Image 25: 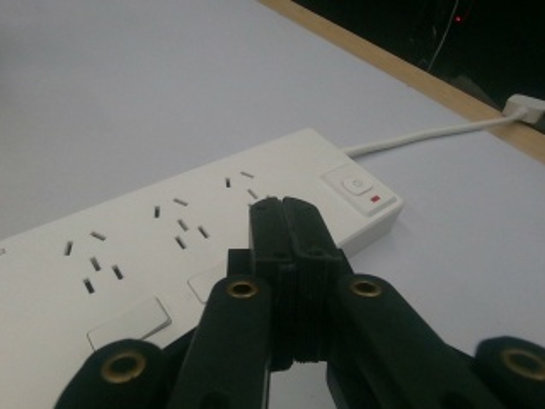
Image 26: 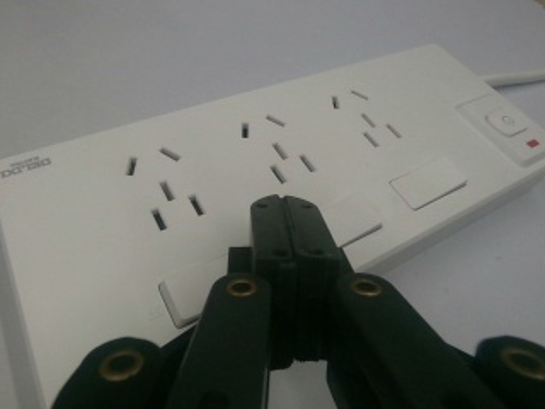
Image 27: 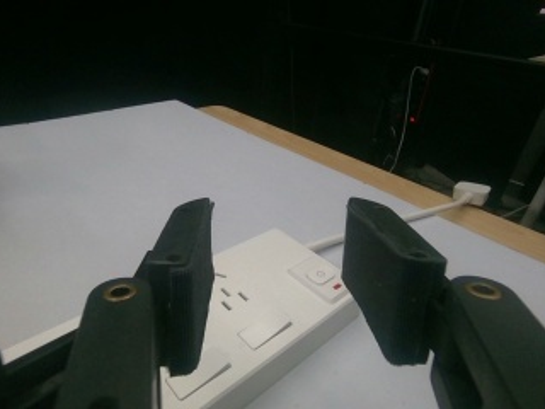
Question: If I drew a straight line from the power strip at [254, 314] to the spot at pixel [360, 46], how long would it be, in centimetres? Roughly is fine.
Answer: 121 centimetres.

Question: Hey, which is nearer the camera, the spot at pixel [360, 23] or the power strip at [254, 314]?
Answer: The power strip at [254, 314].

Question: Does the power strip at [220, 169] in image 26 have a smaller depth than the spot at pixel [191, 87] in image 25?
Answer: Yes.

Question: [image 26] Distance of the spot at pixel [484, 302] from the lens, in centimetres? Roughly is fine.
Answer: 15 centimetres.

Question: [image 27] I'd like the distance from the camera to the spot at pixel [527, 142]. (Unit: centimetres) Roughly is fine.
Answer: 183 centimetres.

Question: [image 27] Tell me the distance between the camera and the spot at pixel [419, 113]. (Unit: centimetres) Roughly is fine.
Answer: 212 centimetres.

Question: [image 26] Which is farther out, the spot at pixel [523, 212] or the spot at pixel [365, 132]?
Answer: The spot at pixel [523, 212].

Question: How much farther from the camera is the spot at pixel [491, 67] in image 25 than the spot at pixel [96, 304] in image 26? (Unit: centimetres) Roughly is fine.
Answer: 179 centimetres.

